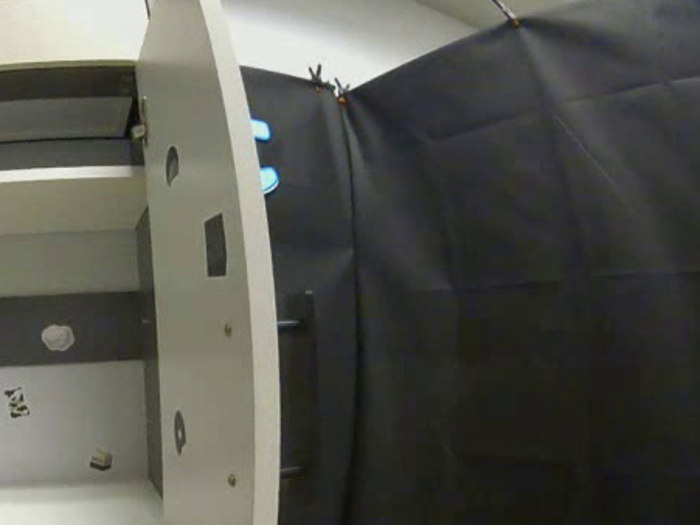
At what distance from the camera does the surface at (211, 291) appear in cm? Answer in JSON.
=> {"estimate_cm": 22.9}
Now find how far the surface at (143, 393) is from the surface at (177, 243). (Unit: cm) Answer in JSON.
=> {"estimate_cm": 29.8}
Please verify whether the lens is less than 20 cm from the surface at (114, 196). Answer in JSON.
=> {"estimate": false}
In three-dimensional space, how far apart are the surface at (387, 389) and the surface at (117, 160) in cm? Answer in JSON.
=> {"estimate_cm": 53.6}
between the surface at (143, 393) and the surface at (387, 389) which is further from camera
Answer in JSON.
=> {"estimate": "surface at (387, 389)"}
Which of the surface at (255, 109) and the surface at (177, 243) is at the greater distance from the camera? Answer in JSON.
=> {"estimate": "surface at (255, 109)"}
Depth estimate for the surface at (117, 160), please. (Unit: cm) Answer in JSON.
=> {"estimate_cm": 55.2}
How far is the surface at (255, 109) from the surface at (114, 196) in cm? Answer in JSON.
=> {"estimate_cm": 44.7}
